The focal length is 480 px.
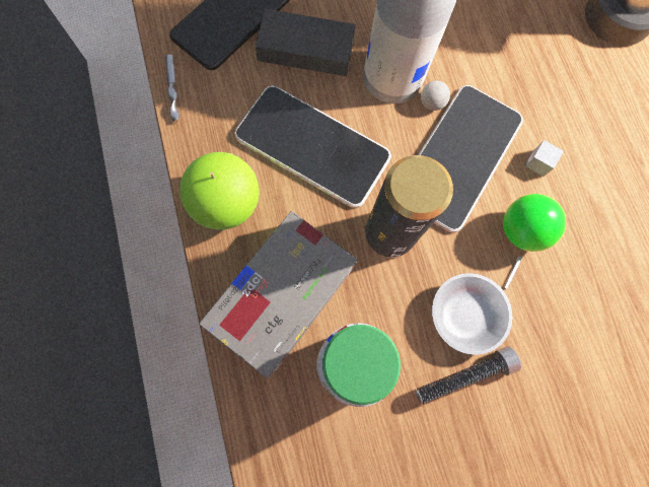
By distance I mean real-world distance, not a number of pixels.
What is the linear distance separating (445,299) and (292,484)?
0.22 m

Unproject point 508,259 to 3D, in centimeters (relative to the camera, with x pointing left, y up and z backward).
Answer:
(-18.8, -1.6, -49.5)

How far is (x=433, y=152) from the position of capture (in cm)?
51.3

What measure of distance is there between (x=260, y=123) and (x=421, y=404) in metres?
0.32

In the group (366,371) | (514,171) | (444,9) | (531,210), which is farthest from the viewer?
(514,171)

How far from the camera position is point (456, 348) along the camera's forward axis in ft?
1.48

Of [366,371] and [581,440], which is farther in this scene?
[581,440]

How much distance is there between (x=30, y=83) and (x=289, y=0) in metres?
0.79

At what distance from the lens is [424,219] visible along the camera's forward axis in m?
0.36

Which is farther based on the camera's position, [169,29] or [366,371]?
[169,29]

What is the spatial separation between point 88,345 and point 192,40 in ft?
2.43

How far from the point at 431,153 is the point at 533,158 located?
4.13 inches

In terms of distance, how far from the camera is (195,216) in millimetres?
446

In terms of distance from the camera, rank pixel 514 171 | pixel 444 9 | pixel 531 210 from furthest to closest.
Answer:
pixel 514 171
pixel 531 210
pixel 444 9

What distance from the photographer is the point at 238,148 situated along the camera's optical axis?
51.5 centimetres

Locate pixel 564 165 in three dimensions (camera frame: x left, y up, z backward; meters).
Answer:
(-0.260, 0.084, -0.524)

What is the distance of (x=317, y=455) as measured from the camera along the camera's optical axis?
44.2 centimetres

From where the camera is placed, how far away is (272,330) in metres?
0.43

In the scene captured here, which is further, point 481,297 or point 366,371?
point 481,297

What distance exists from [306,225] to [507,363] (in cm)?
22.4

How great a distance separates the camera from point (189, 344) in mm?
1327

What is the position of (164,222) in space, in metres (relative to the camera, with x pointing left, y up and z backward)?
(0.466, 0.061, -1.411)

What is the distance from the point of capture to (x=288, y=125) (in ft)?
1.69
